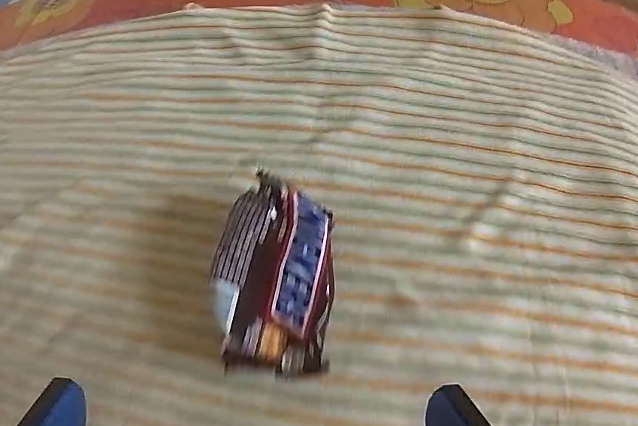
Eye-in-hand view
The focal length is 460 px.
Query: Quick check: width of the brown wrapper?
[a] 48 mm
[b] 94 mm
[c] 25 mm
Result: a
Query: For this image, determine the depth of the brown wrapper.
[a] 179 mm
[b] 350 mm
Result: a
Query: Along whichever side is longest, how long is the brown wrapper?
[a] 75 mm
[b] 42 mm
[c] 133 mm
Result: a
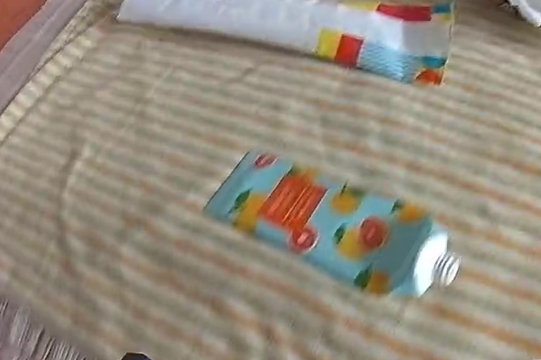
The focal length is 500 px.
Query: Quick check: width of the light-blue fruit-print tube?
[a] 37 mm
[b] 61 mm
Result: a
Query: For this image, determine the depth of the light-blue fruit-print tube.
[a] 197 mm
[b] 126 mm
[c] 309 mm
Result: a
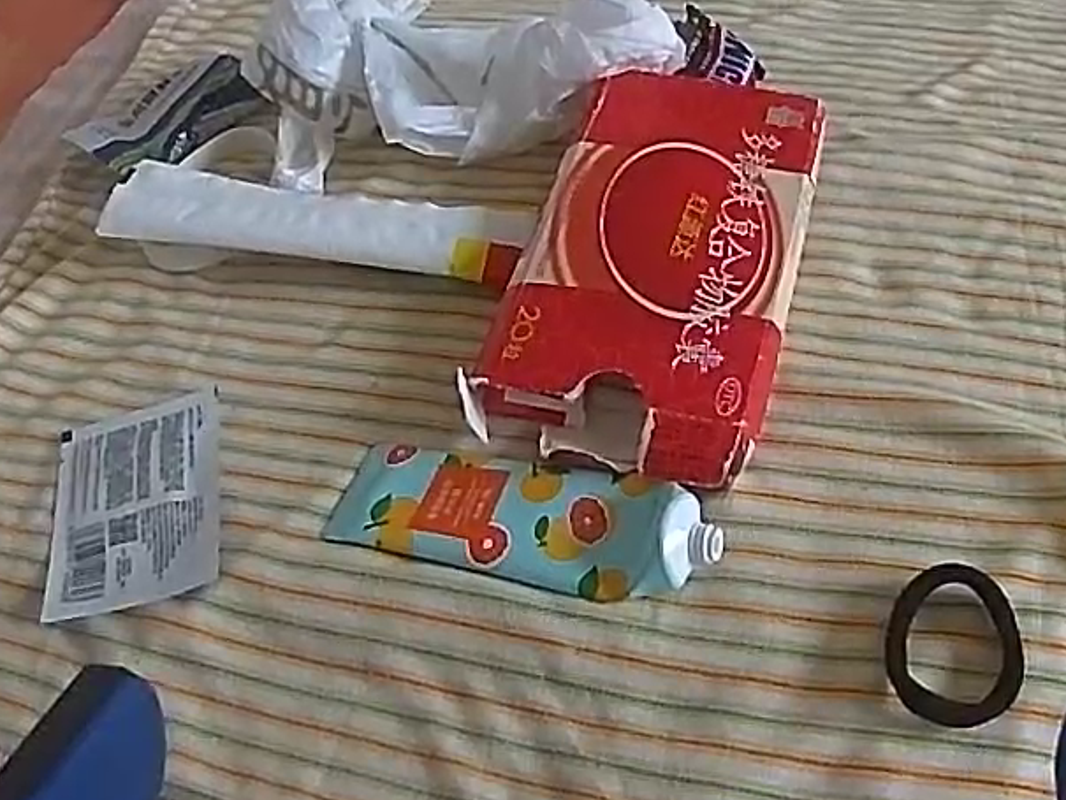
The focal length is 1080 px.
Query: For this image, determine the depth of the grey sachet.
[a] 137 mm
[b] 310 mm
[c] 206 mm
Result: b
